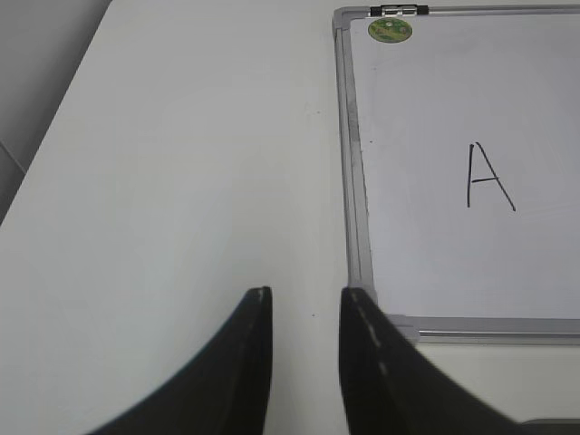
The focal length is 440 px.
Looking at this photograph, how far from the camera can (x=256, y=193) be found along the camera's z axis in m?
0.43

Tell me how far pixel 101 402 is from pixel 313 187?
250 millimetres

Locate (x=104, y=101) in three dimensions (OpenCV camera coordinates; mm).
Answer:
(-215, -118, 521)

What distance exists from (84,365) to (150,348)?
0.05 meters

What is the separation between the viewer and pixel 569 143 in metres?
0.45

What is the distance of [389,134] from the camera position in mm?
469

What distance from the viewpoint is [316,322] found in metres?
0.35

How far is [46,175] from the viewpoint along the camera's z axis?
454 mm

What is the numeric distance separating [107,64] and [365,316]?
560mm

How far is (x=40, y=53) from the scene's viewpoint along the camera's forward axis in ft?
1.80

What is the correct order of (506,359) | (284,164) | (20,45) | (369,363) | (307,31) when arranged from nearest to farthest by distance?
(369,363) → (506,359) → (284,164) → (20,45) → (307,31)

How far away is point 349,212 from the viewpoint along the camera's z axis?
1.354 ft

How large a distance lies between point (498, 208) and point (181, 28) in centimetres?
45.6

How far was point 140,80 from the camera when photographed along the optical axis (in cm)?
54.1

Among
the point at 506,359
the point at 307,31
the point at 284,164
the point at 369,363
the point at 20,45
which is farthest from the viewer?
the point at 307,31

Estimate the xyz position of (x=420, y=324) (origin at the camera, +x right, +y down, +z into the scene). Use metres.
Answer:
(0.101, 0.094, 0.346)

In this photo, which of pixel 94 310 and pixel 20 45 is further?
pixel 20 45

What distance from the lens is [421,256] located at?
1.256ft

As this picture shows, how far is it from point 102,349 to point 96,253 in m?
0.09

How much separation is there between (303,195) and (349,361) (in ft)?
1.09

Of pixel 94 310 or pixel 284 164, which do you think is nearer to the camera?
pixel 94 310

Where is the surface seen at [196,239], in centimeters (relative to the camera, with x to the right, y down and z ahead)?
(-8.5, 3.3, 40.4)

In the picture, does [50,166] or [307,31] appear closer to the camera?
[50,166]
